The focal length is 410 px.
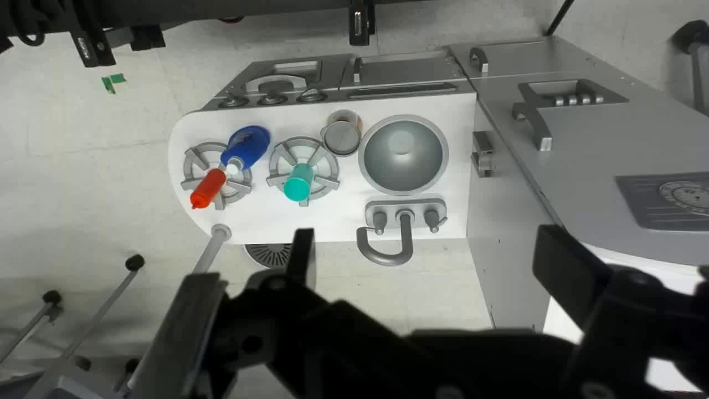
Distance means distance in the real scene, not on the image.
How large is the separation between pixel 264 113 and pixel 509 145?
16.32 inches

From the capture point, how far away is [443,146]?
723mm

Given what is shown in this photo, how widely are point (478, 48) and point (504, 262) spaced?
50.7cm

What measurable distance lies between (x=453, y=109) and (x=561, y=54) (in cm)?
30.9

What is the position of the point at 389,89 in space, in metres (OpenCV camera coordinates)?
(0.065, -0.202, 0.737)

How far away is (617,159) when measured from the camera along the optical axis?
468mm

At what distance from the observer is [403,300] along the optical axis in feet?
5.010

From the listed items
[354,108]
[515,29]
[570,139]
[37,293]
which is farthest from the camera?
[37,293]

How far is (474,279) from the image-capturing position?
4.780 ft

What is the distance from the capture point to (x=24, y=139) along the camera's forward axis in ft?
4.156

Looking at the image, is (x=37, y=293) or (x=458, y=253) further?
(x=37, y=293)

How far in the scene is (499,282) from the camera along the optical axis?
59.0 cm

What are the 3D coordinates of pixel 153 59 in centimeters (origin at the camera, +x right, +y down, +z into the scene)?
(-54.6, -38.7, 111.1)

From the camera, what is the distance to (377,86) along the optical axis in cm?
74.2

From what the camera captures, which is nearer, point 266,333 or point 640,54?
point 266,333

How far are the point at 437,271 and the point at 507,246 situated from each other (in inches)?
36.58

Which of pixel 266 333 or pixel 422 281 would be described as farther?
pixel 422 281

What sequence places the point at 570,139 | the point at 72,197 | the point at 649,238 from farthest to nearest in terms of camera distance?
the point at 72,197
the point at 570,139
the point at 649,238

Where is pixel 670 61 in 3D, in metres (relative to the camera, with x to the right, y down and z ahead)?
(0.803, -0.353, 1.031)

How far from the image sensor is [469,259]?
1.412 m

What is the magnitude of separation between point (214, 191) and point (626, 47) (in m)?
1.047

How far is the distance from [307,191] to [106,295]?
1.325 meters

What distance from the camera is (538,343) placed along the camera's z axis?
87mm
